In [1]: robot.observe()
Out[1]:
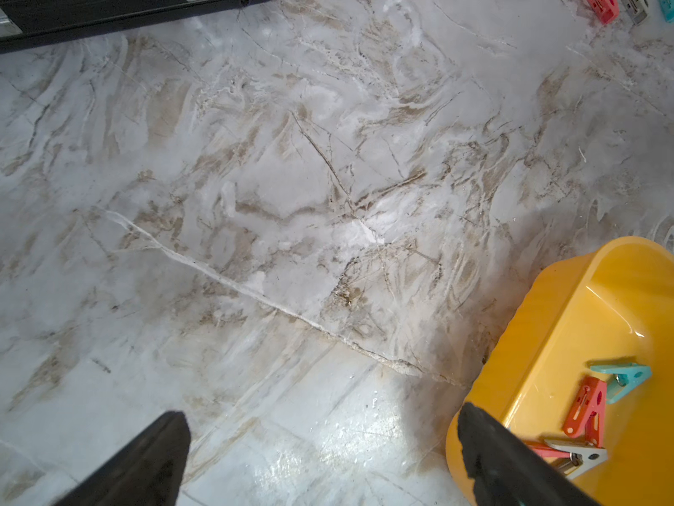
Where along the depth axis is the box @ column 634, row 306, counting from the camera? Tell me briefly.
Roughly 0.282 metres from the viewpoint.
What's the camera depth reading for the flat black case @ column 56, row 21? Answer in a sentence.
Its depth is about 0.219 metres.
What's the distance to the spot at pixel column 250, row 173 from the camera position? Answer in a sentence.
The depth is 0.250 metres.
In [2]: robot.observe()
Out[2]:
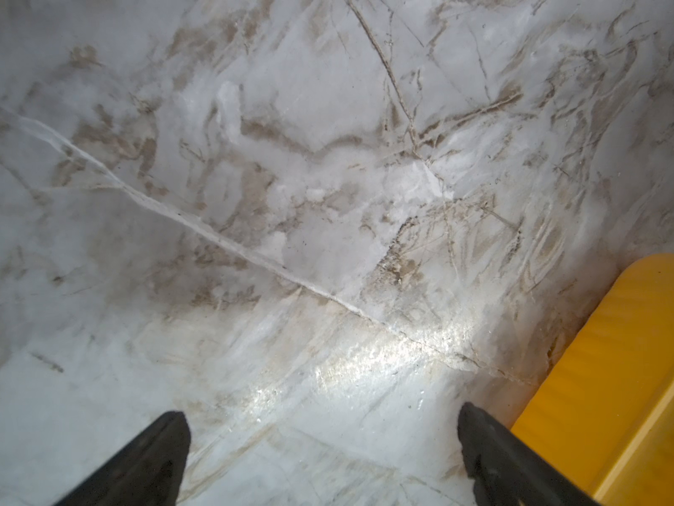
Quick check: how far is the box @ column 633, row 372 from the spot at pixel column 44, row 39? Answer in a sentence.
It's about 0.355 metres.
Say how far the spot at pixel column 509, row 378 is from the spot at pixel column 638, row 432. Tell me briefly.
Straight line: 0.065 metres.
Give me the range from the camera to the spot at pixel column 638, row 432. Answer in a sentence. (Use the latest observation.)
It's 0.154 metres away.
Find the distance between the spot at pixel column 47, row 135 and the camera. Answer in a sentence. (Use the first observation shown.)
The spot at pixel column 47, row 135 sits about 0.226 metres away.
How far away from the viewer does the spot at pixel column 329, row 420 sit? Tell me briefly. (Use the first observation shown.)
0.233 metres, roughly.
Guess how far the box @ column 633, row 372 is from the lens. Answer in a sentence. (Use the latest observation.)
It's roughly 0.174 metres from the lens.
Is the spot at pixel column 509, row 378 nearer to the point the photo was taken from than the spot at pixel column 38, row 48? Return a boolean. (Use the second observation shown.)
false
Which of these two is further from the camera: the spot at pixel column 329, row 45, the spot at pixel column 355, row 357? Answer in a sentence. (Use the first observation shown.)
I think the spot at pixel column 329, row 45.
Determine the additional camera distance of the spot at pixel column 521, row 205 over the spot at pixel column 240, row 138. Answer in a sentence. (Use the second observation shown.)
The spot at pixel column 521, row 205 is farther by 0.046 metres.
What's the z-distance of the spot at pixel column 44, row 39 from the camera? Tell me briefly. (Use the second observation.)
Estimated at 0.133 metres.
